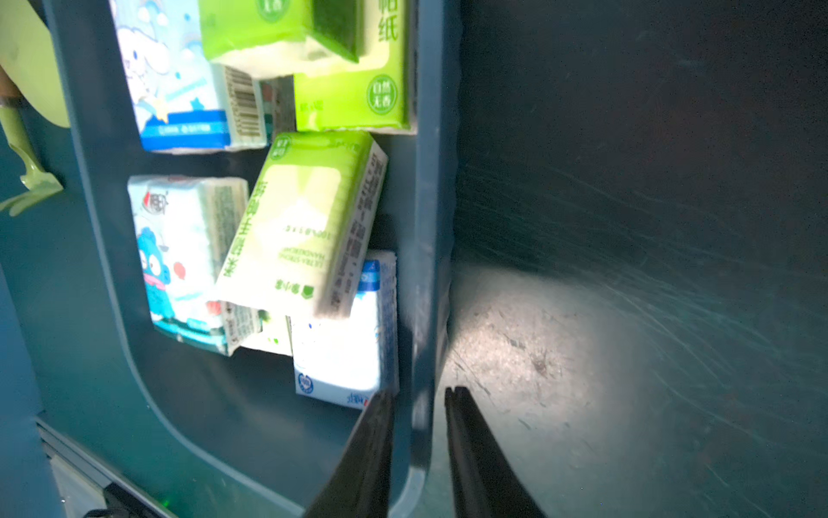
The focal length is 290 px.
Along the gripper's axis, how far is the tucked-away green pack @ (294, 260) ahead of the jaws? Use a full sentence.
The fingertips would come level with the tucked-away green pack @ (294, 260) after a forward move of 28 millimeters.
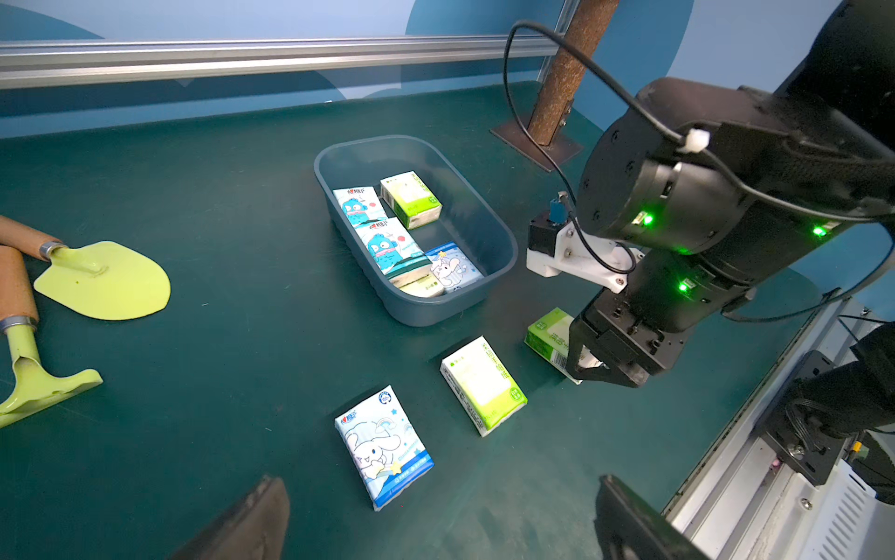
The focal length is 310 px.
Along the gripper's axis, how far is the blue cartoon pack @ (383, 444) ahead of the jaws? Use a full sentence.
The fingertips would come level with the blue cartoon pack @ (383, 444) after a forward move of 108 millimeters.
